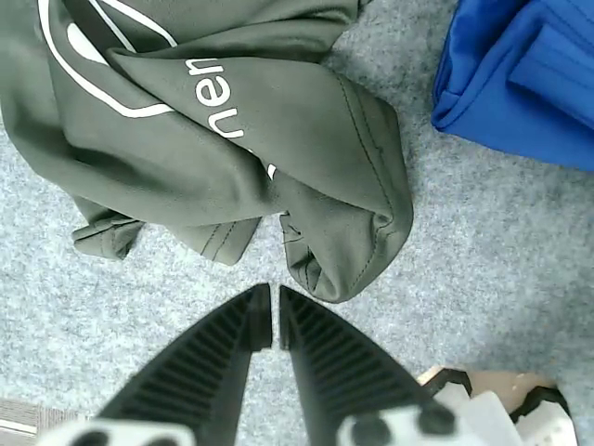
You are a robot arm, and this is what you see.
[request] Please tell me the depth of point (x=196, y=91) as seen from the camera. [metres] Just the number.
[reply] 0.159
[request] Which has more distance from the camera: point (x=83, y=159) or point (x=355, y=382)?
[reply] point (x=83, y=159)
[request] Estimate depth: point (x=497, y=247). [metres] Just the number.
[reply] 0.221
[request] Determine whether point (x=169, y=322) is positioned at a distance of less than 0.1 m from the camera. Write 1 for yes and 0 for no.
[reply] 0
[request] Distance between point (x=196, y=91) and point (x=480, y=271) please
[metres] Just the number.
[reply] 0.171
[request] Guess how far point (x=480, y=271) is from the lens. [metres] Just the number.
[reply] 0.227
